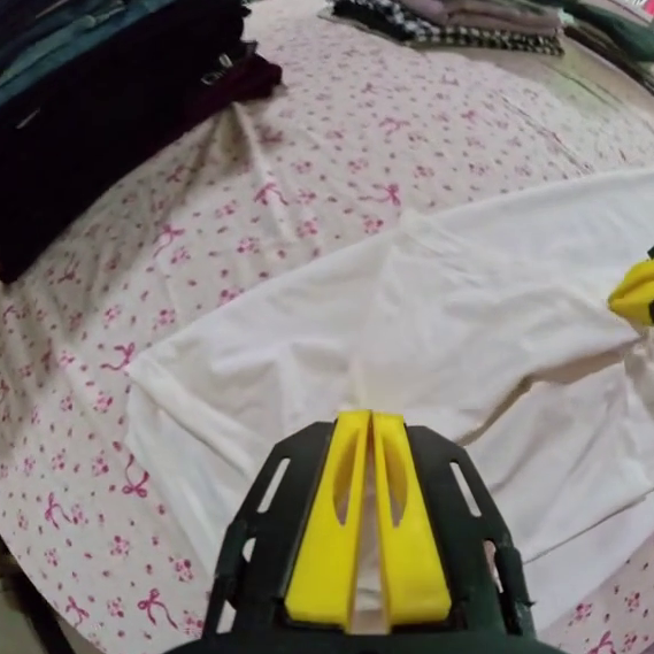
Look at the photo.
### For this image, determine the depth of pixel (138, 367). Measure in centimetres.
It's 24.4 cm away.

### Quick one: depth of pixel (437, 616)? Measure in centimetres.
About 4.4 cm.

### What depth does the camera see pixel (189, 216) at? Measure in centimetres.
Maybe 31.6 cm.

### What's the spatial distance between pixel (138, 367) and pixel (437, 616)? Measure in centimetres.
I'd say 26.9 cm.

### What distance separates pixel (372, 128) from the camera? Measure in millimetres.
It's 349 mm away.

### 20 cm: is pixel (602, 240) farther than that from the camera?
yes

